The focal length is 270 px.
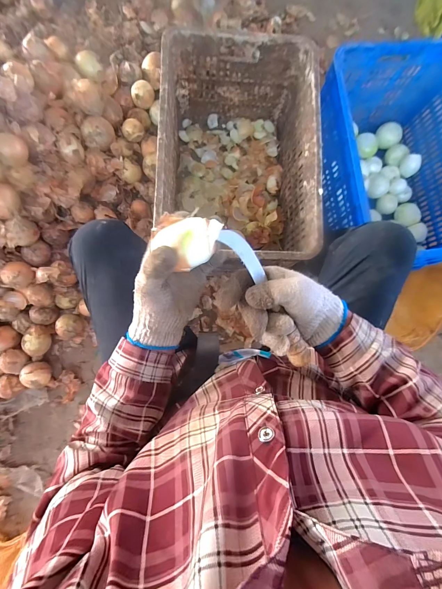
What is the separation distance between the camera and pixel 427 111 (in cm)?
85.8

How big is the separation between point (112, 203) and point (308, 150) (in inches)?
21.01

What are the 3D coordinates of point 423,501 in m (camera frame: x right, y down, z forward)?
(0.131, 0.134, 0.177)

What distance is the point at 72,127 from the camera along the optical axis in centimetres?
70.0

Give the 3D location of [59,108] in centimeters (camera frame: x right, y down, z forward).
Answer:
(-41.2, -47.7, 70.1)

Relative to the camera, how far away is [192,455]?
8.49 inches

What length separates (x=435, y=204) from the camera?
0.868 metres

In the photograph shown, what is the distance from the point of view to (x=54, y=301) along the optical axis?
76.2 centimetres

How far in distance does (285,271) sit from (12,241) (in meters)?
0.693

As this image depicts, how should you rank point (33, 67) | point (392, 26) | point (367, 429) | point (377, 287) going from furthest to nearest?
point (392, 26) > point (33, 67) > point (377, 287) > point (367, 429)

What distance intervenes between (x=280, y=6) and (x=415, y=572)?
58.32 inches

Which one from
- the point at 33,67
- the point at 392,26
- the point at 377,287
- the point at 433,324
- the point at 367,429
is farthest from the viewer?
the point at 392,26

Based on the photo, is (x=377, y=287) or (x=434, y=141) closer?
(x=377, y=287)

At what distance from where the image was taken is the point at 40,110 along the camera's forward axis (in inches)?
26.10

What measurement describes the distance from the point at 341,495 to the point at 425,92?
3.744 feet

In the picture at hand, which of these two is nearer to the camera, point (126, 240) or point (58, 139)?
point (126, 240)

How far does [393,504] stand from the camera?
16.9 centimetres

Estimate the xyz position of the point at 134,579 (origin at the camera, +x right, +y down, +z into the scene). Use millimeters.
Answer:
(-48, 159, 153)

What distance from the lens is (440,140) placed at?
0.840 meters

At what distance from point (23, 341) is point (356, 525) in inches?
33.41

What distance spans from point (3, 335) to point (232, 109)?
37.31 inches

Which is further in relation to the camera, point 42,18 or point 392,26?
point 392,26

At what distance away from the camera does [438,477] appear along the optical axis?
0.189 m
